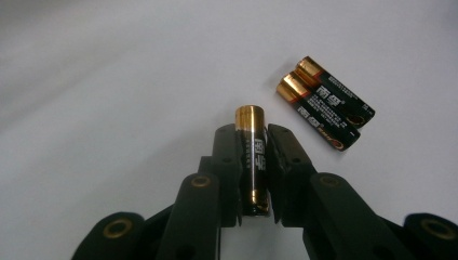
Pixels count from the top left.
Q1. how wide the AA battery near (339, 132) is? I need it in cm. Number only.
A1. 1.4

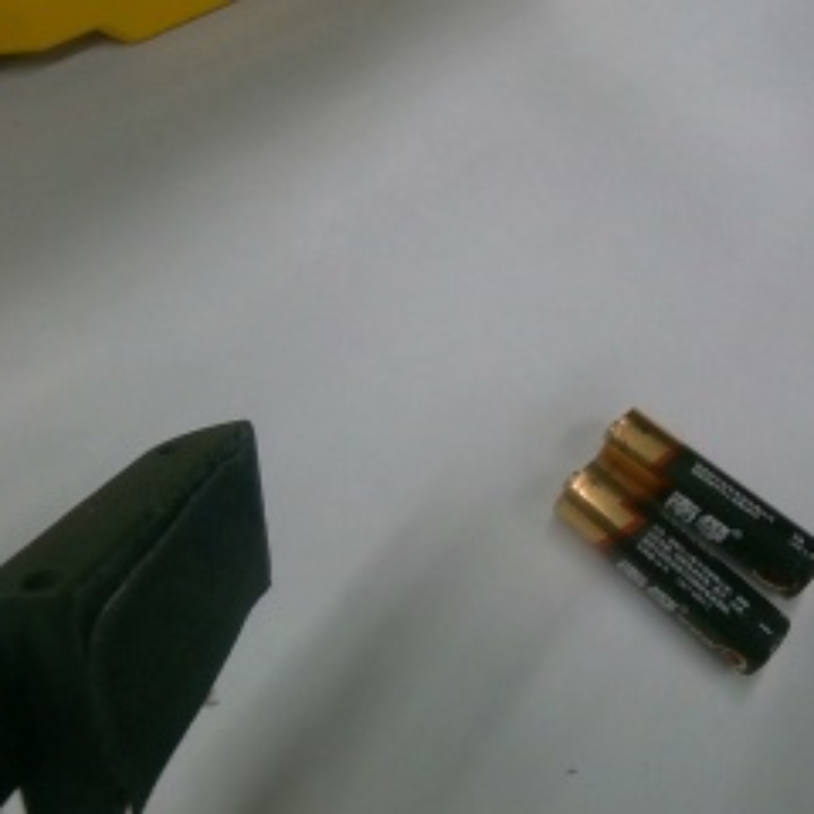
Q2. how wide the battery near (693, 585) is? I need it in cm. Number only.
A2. 1.3

